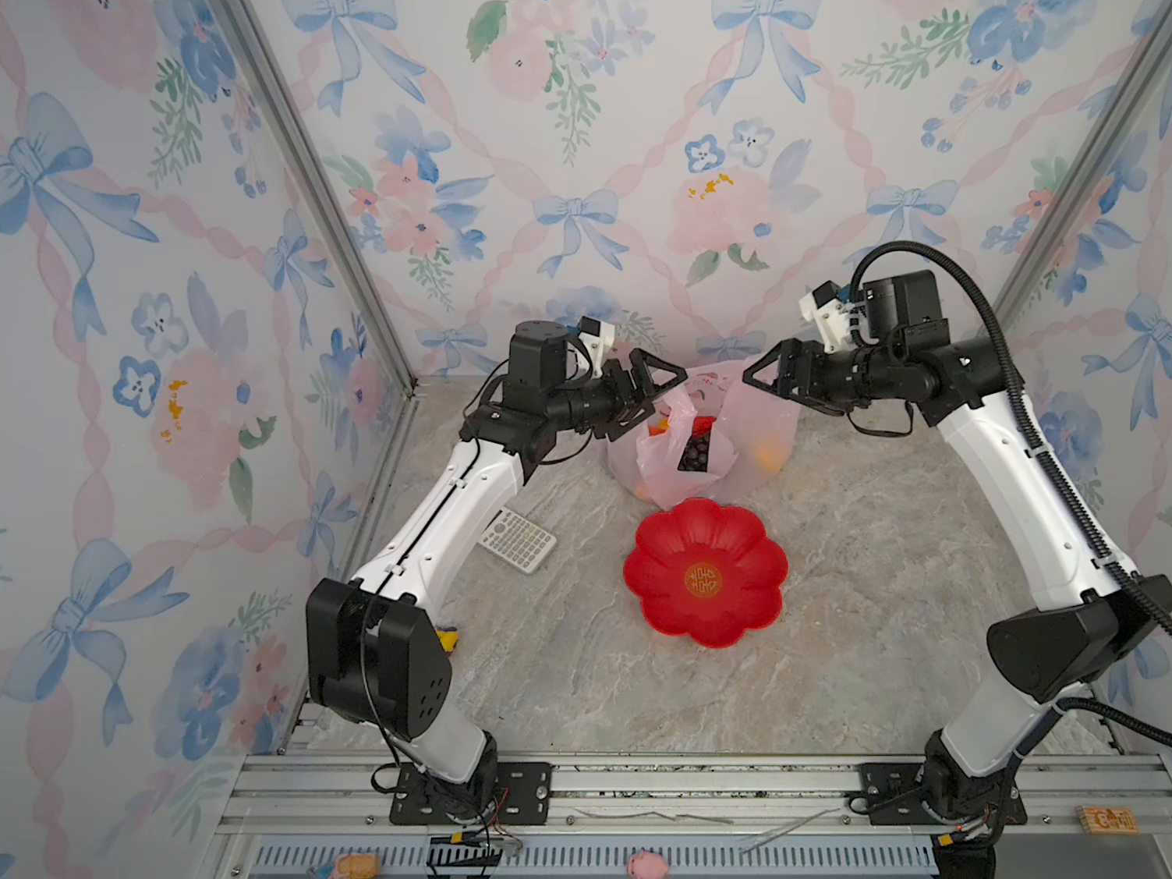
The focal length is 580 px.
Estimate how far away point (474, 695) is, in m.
0.837
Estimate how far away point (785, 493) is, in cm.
107.2
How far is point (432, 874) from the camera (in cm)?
70.4
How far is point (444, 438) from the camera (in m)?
1.143
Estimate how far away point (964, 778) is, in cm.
64.1
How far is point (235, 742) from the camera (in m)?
0.764
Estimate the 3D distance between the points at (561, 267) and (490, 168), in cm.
20.5
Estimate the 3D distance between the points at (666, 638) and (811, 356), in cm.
47.7
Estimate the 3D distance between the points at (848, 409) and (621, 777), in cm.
56.8
